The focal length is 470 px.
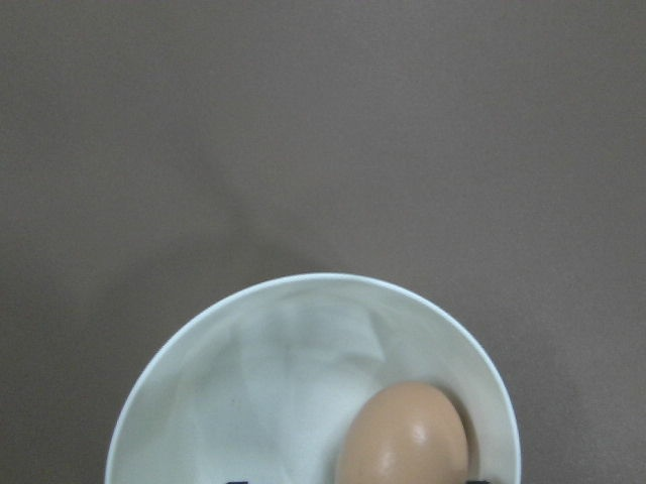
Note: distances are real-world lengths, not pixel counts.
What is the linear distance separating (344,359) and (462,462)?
0.053 m

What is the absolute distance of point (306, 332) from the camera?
0.176 m

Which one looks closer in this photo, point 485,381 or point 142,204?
point 485,381

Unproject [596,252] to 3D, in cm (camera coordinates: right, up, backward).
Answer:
(11.3, -0.3, -19.4)

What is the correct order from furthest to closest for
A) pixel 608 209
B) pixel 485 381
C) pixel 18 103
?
pixel 608 209
pixel 18 103
pixel 485 381

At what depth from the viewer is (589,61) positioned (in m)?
0.192

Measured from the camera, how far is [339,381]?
178mm

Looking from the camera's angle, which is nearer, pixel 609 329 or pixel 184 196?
pixel 184 196

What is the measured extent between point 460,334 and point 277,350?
0.229ft

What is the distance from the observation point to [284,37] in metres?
0.177

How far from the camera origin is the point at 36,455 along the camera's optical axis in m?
0.170

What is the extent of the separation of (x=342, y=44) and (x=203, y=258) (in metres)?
0.097

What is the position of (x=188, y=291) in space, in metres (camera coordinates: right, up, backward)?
(-0.050, -0.018, -0.175)

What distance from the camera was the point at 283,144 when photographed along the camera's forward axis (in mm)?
178

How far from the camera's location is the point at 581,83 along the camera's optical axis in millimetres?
191

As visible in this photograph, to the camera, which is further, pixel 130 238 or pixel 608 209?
pixel 608 209

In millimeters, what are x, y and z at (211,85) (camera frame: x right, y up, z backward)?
(-42, 59, -174)

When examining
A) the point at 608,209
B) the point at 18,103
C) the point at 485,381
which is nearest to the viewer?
the point at 485,381

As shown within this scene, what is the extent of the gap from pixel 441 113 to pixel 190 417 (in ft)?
0.487

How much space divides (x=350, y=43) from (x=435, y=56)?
1.33 inches

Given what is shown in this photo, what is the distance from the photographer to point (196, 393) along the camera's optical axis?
0.168 m

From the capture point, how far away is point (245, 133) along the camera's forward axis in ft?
0.578

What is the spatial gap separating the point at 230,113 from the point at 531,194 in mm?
123
